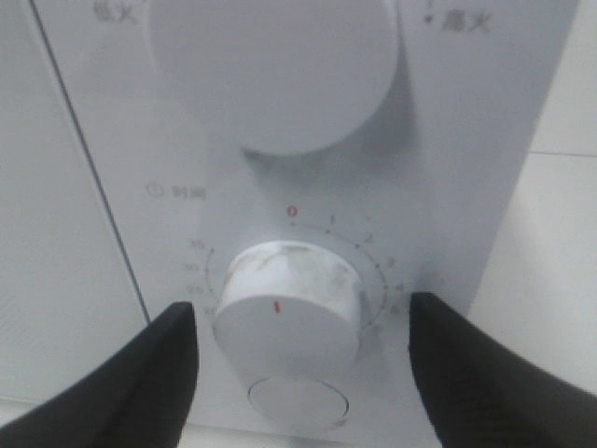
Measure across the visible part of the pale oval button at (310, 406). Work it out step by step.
Real size: about 3.4 cm
Edges: (249, 400), (347, 411)
Size in pixels = sqrt((347 - 249)^2 + (411 - 400)^2) = 99 px
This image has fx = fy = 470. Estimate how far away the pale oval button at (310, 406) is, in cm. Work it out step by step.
Distance = focal length * real size / size in pixels = 470 * 3.4 / 99 = 16.1 cm
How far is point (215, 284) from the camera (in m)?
0.12
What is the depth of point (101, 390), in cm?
7.8
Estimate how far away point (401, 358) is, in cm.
13.8
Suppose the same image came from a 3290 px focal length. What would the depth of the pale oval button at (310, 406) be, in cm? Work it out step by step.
Distance = focal length * real size / size in pixels = 3290 * 3.4 / 99 = 113.0 cm
